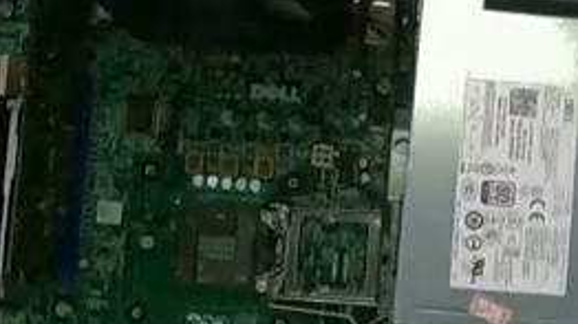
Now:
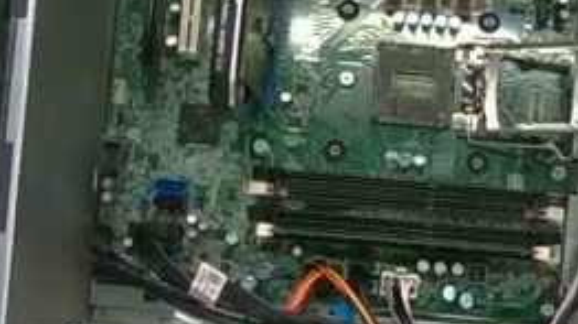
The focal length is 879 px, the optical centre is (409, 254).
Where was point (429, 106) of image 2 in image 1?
[231, 269]
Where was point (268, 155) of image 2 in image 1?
[70, 318]
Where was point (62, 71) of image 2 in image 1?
out of view
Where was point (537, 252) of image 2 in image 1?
out of view
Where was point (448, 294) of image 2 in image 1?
out of view
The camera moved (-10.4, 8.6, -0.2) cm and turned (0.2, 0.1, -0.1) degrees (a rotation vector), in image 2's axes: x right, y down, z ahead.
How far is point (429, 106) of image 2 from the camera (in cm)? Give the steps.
Match in image 1: (231, 269)
Lens distortion: small
Without the rotation = (231, 269) rotated by (-0.2, -0.1, 0.1) degrees = (229, 272)
Shift in x = 229 - 429 = -200 px
Pixels from centre = 229 - 409 = -180 px
Depth = (focal length * move right - pixels from centre * move ahead) / shift = (879 * (-10.4) - (-180) * (-0.2)) / (-200) = (-9141.6 - 36) / (-200) = -9177.6 / (-200) = 45.9 cm
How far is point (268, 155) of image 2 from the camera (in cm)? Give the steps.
Match in image 1: (70, 318)
Lens distortion: small
Without the rotation = (70, 318) rotated by (-0.2, -0.1, 0.1) degrees = (68, 321)
Shift in x = 68 - 268 = -200 px
Pixels from centre = 68 - 409 = -341 px
Depth = (focal length * move right - pixels from centre * move ahead) / shift = (879 * (-10.4) - (-341) * (-0.2)) / (-200) = (-9141.6 - 68.2) / (-200) = -9209.8 / (-200) = 46.0 cm
